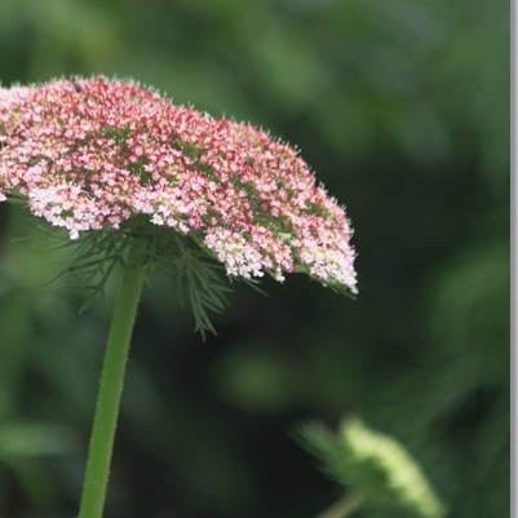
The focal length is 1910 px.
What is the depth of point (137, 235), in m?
0.33
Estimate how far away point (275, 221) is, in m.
0.32
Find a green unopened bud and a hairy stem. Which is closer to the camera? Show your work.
Green unopened bud: pixel (375, 468), depth ≈ 47.7 cm
Hairy stem: pixel (106, 416), depth ≈ 33.5 cm
Compare the depths: 33.5 < 47.7
Answer: hairy stem
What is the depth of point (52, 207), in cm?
30.3
